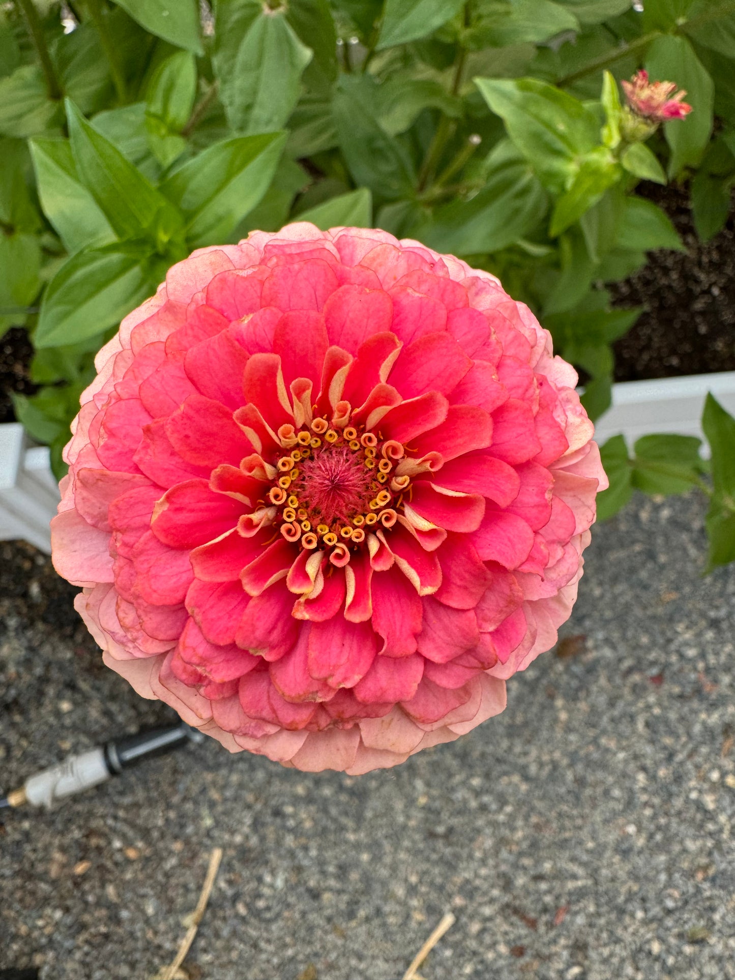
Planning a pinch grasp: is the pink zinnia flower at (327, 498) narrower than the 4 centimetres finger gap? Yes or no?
No.
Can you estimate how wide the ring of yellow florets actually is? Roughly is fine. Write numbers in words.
Three centimetres.
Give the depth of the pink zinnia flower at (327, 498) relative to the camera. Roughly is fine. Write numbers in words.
Twenty-three centimetres.
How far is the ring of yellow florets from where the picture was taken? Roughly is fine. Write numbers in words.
Twenty-three centimetres.
